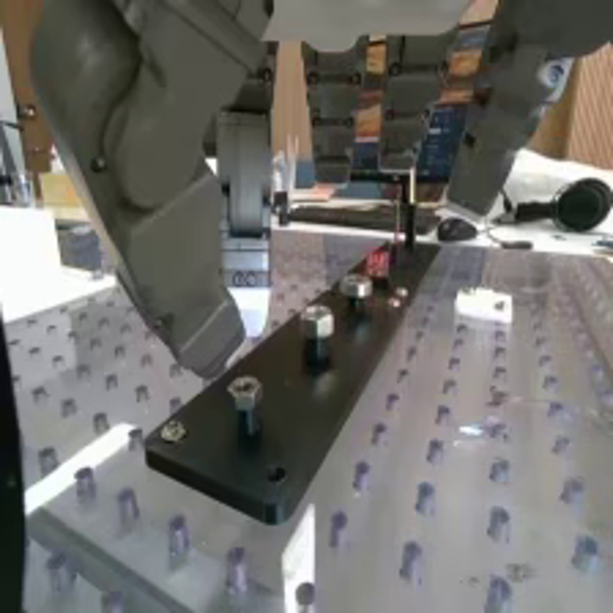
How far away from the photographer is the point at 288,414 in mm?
170

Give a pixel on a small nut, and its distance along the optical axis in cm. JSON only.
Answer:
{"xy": [173, 431], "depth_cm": 15.8}

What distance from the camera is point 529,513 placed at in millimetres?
130

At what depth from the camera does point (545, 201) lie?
40.22 inches

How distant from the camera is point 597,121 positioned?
2.095 m

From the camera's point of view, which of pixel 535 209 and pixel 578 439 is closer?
pixel 578 439

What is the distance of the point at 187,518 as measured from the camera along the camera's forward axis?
0.428 ft

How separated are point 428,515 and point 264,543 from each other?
0.186 ft

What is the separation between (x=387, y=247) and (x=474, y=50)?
2.613 feet

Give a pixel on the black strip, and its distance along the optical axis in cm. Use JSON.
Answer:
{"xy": [294, 398], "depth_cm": 18.1}

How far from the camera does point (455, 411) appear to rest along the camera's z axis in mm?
181

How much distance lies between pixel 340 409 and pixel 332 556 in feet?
0.199

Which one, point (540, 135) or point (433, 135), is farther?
point (540, 135)

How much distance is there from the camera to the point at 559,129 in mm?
2315

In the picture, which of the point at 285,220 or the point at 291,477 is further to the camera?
the point at 285,220

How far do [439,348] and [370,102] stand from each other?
3.446ft

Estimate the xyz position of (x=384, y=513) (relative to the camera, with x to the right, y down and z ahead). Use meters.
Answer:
(0.026, 0.055, 0.131)

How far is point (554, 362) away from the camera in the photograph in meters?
0.219

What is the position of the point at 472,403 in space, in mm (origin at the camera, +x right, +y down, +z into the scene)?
(81, 37, 187)
